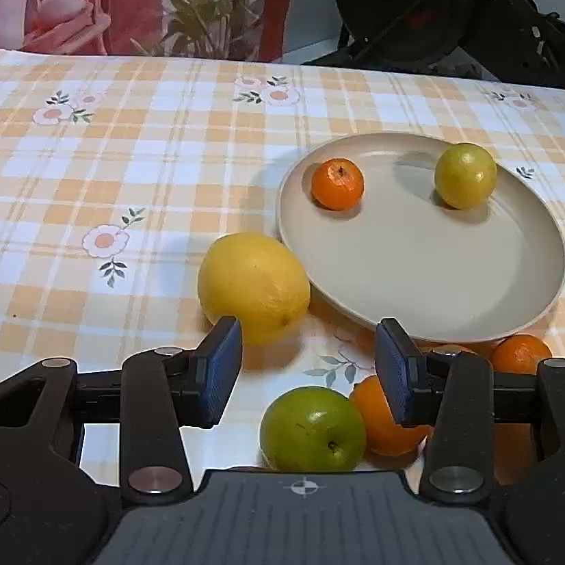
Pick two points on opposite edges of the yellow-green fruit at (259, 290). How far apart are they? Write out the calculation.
Real span ≈ 5.7 cm
Edge pixels: (205, 254), (299, 318)
Apparent span = sqrt((299 - 205)^2 + (318 - 254)^2) = 114 px
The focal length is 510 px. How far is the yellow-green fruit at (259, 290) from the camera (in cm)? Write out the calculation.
Depth = focal length * real span / apparent span = 510 * 5.7 / 114 = 25.5 cm
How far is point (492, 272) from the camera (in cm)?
32.3
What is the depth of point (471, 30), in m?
1.314
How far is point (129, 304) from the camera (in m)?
0.281
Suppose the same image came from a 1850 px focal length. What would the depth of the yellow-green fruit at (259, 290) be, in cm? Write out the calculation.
Depth = focal length * real span / apparent span = 1850 * 5.7 / 114 = 92.5 cm
